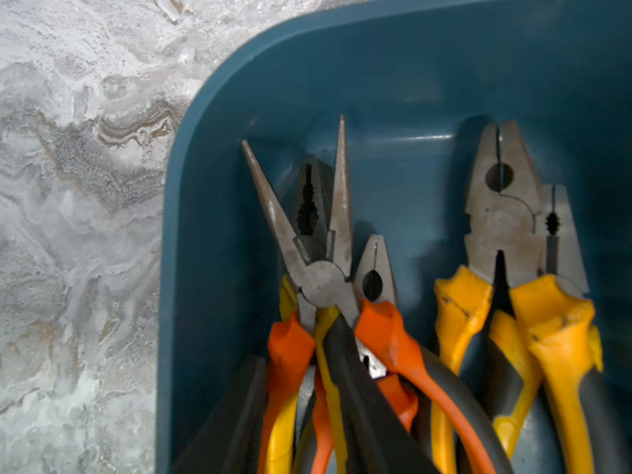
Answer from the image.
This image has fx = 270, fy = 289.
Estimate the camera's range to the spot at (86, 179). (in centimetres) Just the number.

15.7

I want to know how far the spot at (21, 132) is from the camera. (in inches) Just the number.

6.5

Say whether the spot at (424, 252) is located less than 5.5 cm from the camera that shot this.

no

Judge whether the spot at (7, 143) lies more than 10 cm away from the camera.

yes

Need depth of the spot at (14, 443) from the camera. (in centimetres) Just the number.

15.9

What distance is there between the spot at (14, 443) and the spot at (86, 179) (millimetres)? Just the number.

158

